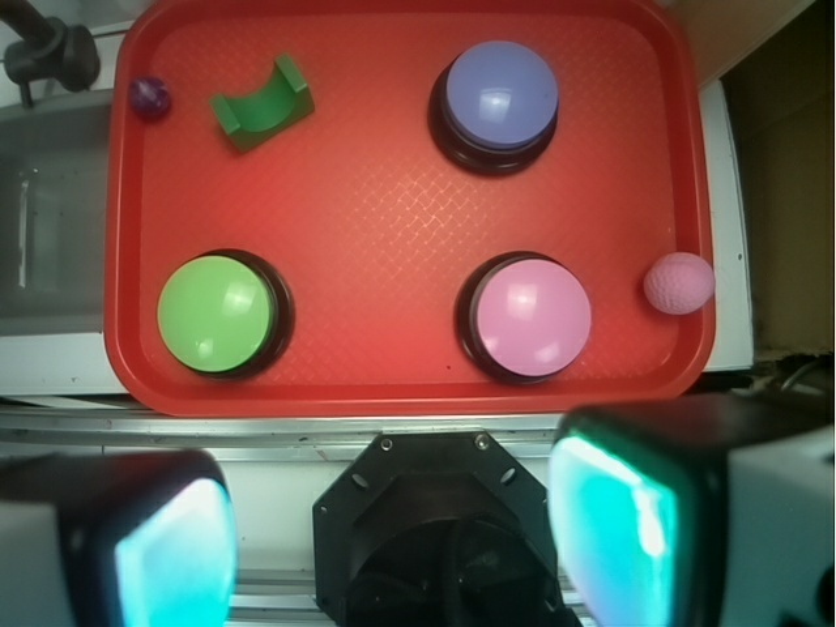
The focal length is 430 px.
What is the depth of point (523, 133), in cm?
26.5
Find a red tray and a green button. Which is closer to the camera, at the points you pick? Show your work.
Red tray: pixel (372, 227), depth ≈ 29.2 cm
Green button: pixel (216, 303), depth ≈ 25.4 cm
Depths: 25.4 < 29.2
Closer: green button
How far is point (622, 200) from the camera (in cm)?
29.6
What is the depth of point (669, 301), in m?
0.273
